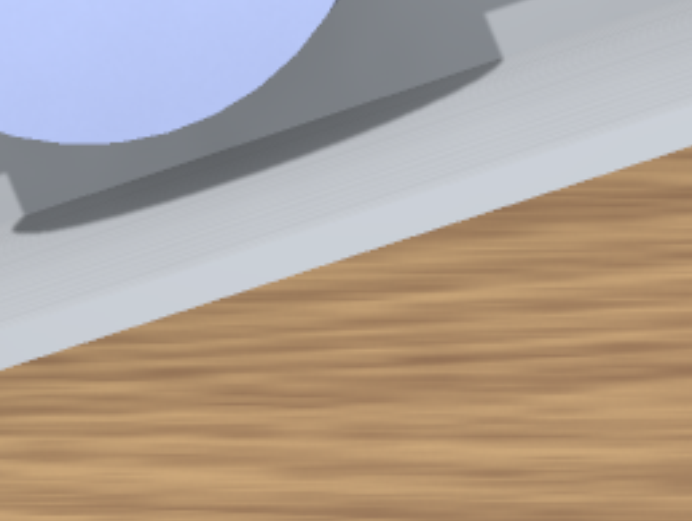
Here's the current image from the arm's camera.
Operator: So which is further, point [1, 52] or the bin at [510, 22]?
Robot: the bin at [510, 22]
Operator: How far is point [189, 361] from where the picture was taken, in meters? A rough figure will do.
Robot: about 0.18 m
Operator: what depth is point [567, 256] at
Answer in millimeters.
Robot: about 172 mm
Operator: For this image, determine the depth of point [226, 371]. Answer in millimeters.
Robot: about 180 mm
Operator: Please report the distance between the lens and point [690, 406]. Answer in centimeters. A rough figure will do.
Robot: about 18 cm
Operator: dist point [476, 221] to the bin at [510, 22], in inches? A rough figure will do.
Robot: about 1 in
